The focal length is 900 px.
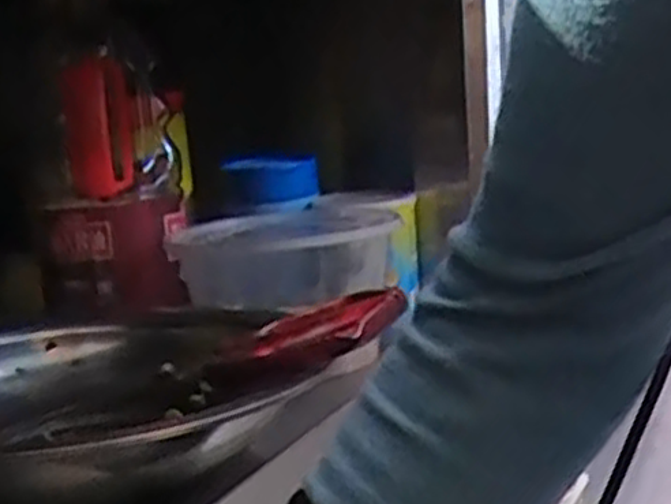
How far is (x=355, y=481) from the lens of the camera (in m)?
0.34

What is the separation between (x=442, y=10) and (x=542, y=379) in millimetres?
532

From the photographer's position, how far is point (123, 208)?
639 mm

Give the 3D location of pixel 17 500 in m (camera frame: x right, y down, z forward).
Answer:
(-0.135, 0.105, 0.380)

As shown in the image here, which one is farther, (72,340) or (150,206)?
(150,206)

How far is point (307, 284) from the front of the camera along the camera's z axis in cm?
64.7

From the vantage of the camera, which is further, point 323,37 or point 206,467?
point 323,37

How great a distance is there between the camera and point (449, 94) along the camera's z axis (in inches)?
33.74

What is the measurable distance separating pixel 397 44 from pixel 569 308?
1.809ft

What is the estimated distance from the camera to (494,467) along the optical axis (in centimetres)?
33.2

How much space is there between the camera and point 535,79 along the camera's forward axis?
300mm

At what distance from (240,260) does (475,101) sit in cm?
26.1

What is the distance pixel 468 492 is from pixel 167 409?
241mm

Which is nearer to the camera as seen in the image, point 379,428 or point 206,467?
point 379,428

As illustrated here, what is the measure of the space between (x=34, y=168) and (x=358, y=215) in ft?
1.47

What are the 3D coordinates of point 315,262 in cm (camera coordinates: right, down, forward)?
(-1.4, 0.8, 64.9)

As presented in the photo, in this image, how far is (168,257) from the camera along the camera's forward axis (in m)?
0.65

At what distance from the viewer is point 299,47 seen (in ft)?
2.86

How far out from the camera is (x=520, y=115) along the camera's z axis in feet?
1.00

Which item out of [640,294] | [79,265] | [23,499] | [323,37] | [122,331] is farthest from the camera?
[323,37]

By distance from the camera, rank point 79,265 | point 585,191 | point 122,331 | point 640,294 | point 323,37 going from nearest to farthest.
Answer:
point 585,191, point 640,294, point 122,331, point 79,265, point 323,37

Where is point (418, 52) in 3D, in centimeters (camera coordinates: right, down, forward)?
(7.6, -18.2, 83.0)

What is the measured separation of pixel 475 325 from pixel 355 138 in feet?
1.91
